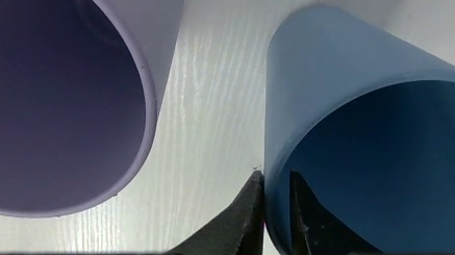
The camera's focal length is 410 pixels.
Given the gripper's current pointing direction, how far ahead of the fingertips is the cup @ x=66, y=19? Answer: Estimated 95 mm.
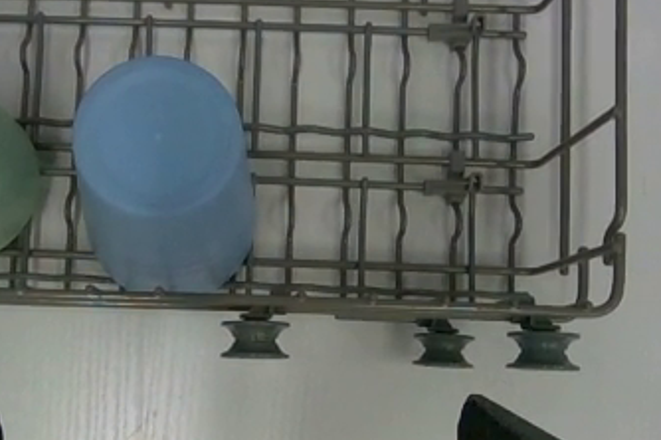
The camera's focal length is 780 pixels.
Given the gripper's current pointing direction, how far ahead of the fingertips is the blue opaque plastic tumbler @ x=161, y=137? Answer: Estimated 141 mm.
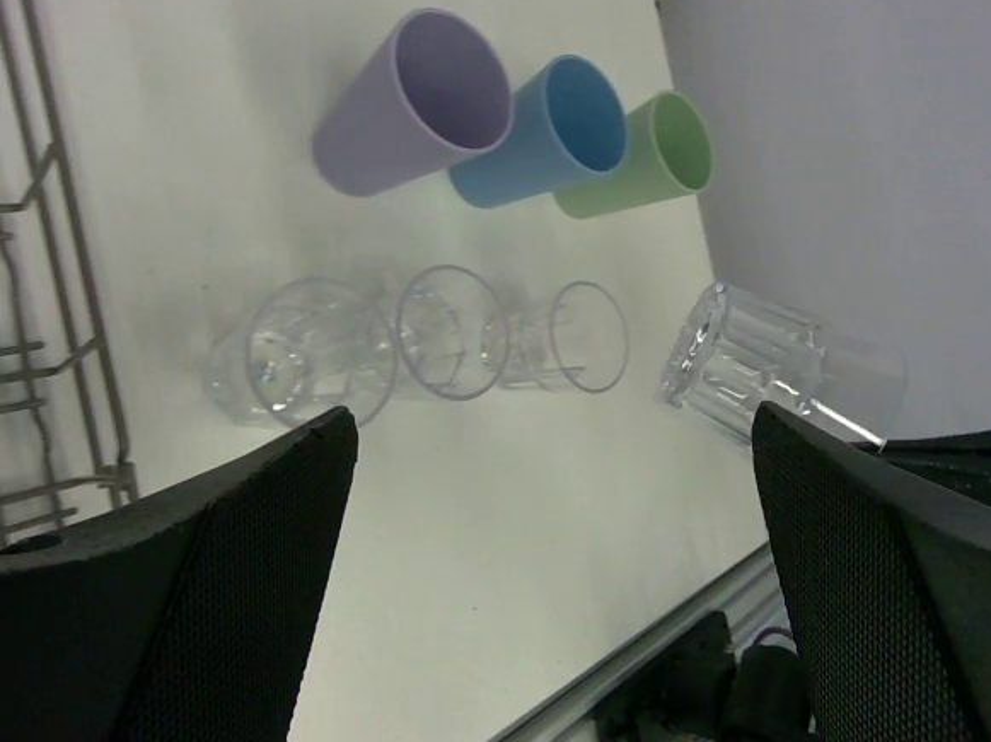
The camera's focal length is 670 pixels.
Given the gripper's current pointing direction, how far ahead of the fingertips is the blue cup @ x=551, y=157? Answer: Estimated 300 mm.
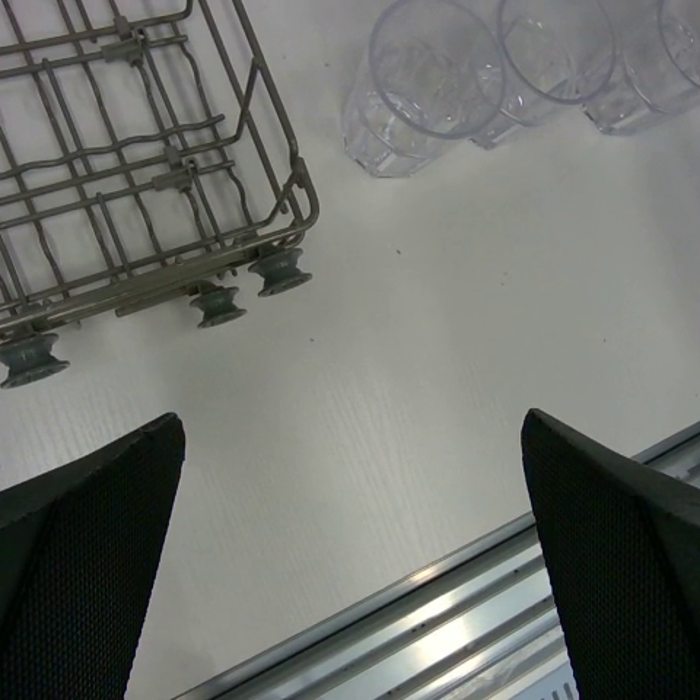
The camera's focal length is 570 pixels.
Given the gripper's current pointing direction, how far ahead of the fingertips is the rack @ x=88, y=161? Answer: Estimated 216 mm.
